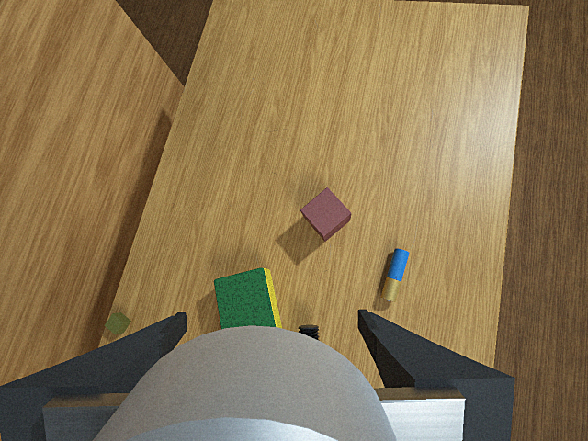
Prompt: distance camera the battery @ (395, 275)
I need it in cm. Roughly is fine.
Response: 36

Prompt: How far is pixel (93, 334) from where the picture was taken? I need it in cm. Roughly is fine.
Response: 72

Prompt: So how far away from us is the sponge @ (247, 299) in this picture? I need it in cm. Roughly is fine.
Response: 36

Prompt: which one closer to camera, the cube @ (326, 214) or pixel (162, 230)?
Response: cube @ (326, 214)

Prompt: What distance separates the block @ (118, 323) from the camera? I need it in cm. Roughly is fine.
Response: 40

Prompt: State how much farther from the camera pixel (322, 83) is than pixel (288, 325). I need it in cm. Roughly is fine.
Response: 7

Prompt: How far does the camera sit from pixel (309, 133)? I need it in cm. Roughly is fine.
Response: 43

